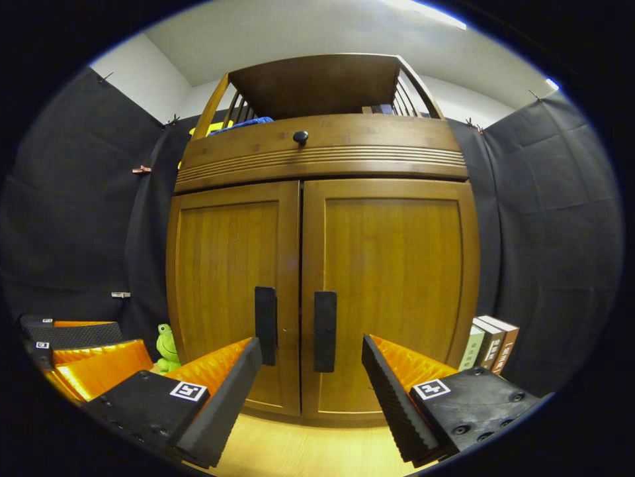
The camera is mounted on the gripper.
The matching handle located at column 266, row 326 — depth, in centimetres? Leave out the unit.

27.8

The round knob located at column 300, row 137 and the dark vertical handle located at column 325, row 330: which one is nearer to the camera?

dark vertical handle

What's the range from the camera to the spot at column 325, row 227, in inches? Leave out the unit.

12.5

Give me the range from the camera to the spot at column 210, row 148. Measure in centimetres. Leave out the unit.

37.8

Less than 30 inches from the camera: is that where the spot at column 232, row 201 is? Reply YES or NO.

YES.

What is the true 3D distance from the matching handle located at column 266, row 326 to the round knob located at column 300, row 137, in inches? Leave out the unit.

13.7

